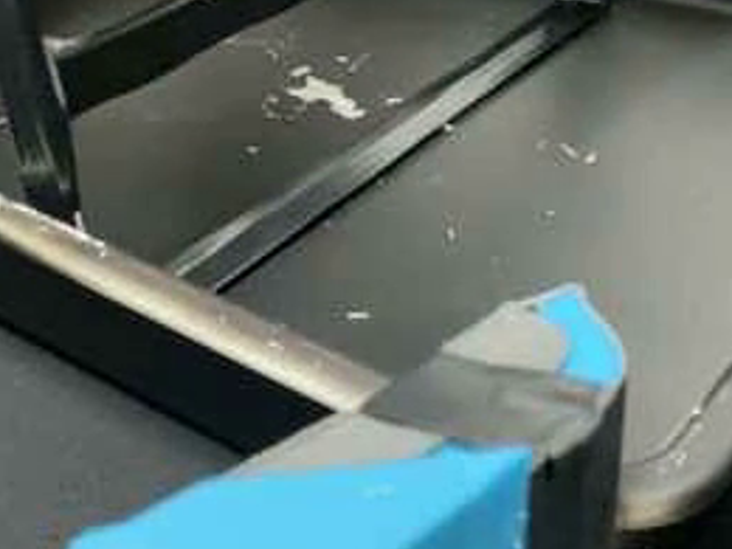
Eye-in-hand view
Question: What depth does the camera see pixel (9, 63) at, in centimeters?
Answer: 23

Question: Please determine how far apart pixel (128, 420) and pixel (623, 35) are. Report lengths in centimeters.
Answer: 21

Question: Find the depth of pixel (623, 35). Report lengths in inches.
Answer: 15

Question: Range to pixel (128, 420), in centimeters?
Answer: 26

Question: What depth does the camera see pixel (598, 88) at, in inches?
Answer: 14

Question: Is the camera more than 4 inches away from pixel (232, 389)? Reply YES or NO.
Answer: YES

